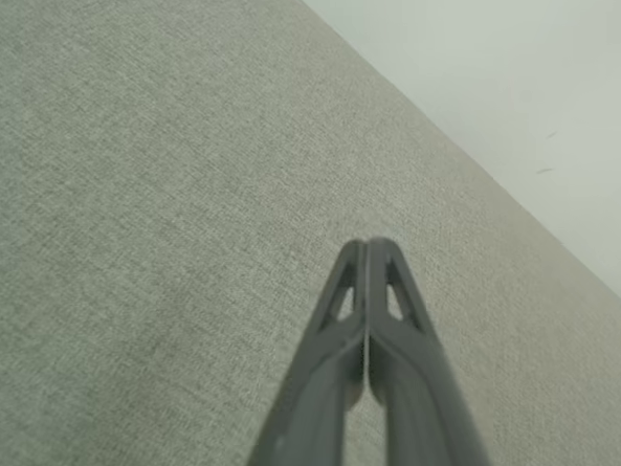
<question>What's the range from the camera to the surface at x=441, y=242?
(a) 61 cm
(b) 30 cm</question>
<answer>b</answer>
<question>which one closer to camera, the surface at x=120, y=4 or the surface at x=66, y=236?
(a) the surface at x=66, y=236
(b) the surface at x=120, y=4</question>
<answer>a</answer>
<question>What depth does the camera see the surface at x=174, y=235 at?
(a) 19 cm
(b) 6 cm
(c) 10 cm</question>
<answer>a</answer>
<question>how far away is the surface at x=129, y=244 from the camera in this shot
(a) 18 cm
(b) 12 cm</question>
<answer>a</answer>
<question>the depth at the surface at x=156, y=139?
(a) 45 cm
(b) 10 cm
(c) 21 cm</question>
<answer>c</answer>
